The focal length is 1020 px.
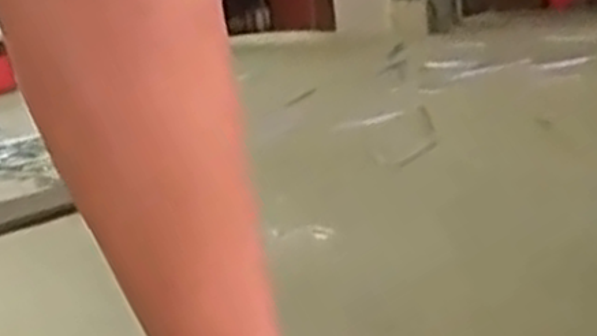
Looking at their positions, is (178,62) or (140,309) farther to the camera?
(140,309)

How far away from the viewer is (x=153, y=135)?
350mm

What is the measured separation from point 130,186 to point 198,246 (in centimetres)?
3.3

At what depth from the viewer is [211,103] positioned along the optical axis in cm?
35.3

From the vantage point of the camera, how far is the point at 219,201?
367mm

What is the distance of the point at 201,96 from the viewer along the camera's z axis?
350 mm

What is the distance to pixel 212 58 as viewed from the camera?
0.35m

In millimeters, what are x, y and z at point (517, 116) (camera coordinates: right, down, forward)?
(243, -58, 1176)

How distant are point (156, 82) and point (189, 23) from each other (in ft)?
0.07

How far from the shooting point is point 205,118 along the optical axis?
354 millimetres

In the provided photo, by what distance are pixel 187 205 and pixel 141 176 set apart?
0.02m

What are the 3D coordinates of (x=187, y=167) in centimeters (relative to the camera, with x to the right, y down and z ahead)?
(-3.9, 0.0, 35.9)

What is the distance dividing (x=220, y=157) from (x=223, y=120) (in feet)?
0.04

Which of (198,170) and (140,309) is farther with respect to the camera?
(140,309)

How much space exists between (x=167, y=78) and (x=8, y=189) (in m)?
0.84

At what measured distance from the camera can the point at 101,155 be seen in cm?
35.3

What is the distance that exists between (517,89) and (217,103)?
980mm

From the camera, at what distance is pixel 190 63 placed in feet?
1.13

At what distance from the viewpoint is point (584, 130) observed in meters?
1.09

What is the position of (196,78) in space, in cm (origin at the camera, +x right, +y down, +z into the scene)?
(-3.5, -3.1, 34.7)
